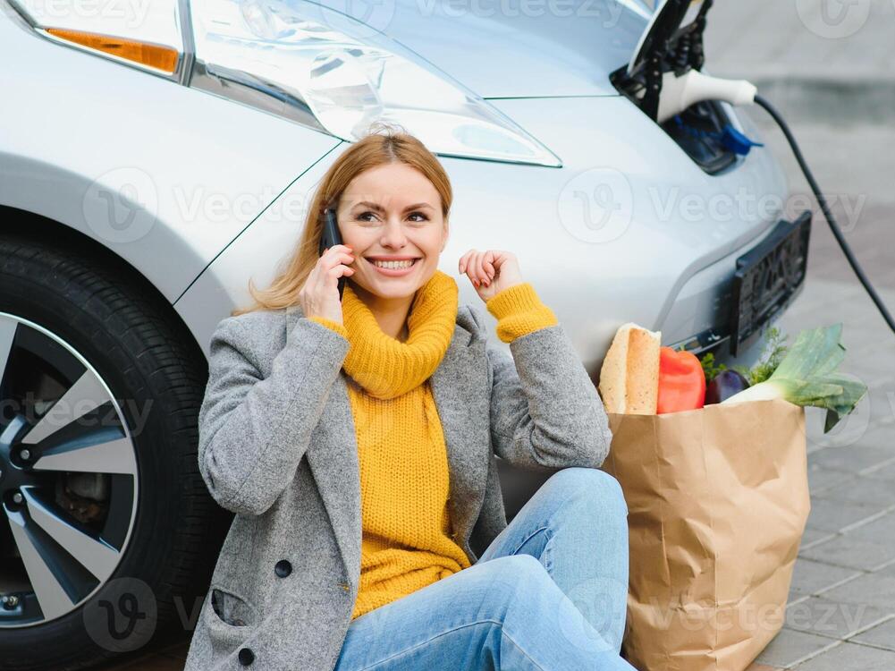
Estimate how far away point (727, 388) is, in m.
6.645
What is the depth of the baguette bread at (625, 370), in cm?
622.7
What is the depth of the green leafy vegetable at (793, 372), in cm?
657.8
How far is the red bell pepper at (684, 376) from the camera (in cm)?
639.8
